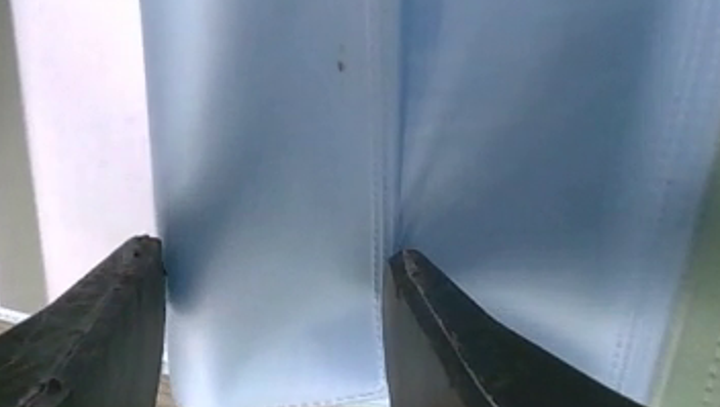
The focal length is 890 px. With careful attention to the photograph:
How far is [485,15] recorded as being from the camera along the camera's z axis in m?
0.132

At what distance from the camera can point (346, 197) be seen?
144 millimetres

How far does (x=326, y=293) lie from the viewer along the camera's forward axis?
0.497ft

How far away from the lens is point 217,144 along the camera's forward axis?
0.448ft

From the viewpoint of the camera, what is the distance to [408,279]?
0.128 meters

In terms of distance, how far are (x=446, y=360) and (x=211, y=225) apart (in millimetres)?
59

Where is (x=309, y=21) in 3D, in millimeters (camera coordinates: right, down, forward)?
(-8, -27, 130)

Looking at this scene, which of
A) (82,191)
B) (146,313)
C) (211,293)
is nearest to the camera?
(146,313)

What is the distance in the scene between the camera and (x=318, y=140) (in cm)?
13.9

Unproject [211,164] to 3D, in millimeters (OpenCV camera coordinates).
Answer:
(-24, -6, 138)

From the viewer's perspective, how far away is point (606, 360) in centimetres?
15.0

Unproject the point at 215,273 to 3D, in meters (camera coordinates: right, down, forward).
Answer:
(-0.024, 0.012, 0.147)

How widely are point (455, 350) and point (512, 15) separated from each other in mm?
55

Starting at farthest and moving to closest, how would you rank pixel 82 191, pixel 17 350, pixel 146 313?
pixel 82 191
pixel 146 313
pixel 17 350

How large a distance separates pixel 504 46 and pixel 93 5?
0.238 ft

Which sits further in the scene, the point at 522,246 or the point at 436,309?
the point at 522,246

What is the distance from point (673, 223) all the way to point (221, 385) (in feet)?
0.261

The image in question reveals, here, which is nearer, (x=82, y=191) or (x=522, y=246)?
(x=522, y=246)

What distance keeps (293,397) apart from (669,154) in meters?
0.076

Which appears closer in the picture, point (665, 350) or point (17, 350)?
point (17, 350)

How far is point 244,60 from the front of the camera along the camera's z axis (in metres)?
0.131

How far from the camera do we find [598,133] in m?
0.134

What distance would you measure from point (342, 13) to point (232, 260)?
45 mm
